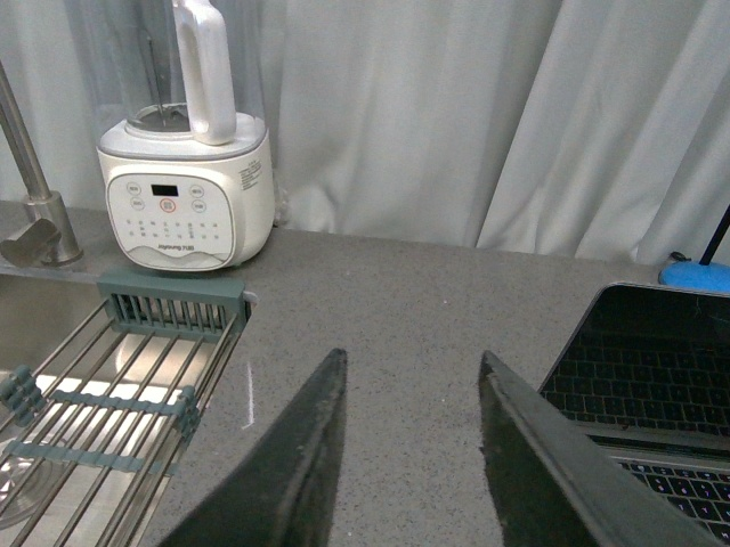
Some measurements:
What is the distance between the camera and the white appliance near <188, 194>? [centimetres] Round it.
54 centimetres

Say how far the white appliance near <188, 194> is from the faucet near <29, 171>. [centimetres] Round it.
21 centimetres

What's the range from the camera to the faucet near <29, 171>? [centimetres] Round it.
56 centimetres

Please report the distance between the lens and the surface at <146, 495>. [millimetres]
407 millimetres

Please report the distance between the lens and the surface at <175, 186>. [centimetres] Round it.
53 centimetres

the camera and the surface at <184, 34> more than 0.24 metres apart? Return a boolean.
true

